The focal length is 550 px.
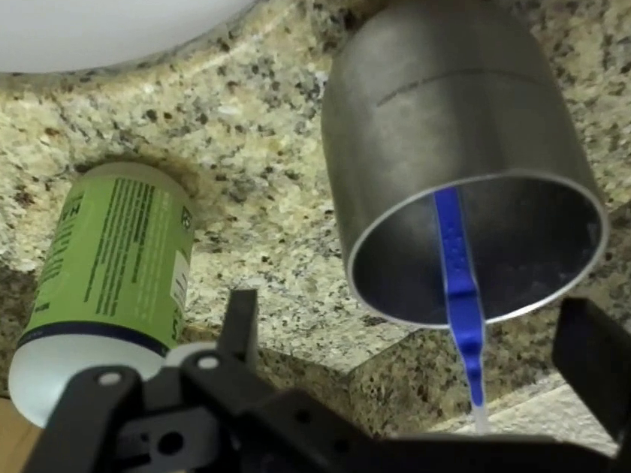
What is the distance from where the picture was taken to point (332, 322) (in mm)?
415

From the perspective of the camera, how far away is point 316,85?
25.3 cm

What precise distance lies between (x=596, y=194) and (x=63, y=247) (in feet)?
0.691

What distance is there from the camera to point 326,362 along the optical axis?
0.465 m

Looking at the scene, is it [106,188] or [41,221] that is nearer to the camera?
[106,188]

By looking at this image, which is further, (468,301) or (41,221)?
(41,221)

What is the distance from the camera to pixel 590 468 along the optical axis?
89mm

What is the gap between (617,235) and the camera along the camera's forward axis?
319 millimetres

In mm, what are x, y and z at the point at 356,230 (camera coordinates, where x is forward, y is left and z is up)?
(168, -12, 2)

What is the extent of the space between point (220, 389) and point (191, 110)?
0.605ft

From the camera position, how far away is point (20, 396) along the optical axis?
8.48 inches

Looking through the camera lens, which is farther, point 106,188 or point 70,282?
point 106,188

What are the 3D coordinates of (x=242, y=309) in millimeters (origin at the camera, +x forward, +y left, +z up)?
(141, 19, -19)

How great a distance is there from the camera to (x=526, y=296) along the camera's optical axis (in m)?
0.198

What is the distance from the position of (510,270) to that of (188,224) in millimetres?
158

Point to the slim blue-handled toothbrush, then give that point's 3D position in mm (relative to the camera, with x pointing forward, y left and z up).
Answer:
[464, 303], at (193, -52, -24)

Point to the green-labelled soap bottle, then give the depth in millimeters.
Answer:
(115, 255), 238 millimeters

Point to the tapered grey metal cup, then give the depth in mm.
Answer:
(430, 97), 167 mm

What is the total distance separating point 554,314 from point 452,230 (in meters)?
0.169

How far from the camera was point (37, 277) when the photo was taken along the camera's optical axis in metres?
0.360
